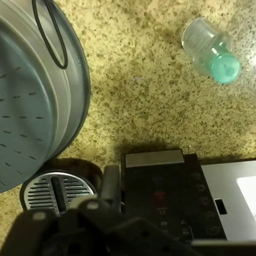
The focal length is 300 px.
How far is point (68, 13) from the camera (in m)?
0.306
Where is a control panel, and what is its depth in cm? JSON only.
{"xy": [165, 188], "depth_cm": 32.6}
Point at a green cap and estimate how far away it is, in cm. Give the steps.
Location: (225, 68)
Edge pixels: (213, 56), (235, 79)
Size in the image = √((235 - 213)² + (79 - 56)²) = 32 px
Actual size ≈ 2.5 cm
Depth = focal length × actual size / size in the image = 300 × 2.5 / 32 = 23.4 cm
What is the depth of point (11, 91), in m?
0.262
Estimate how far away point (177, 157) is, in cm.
36.9
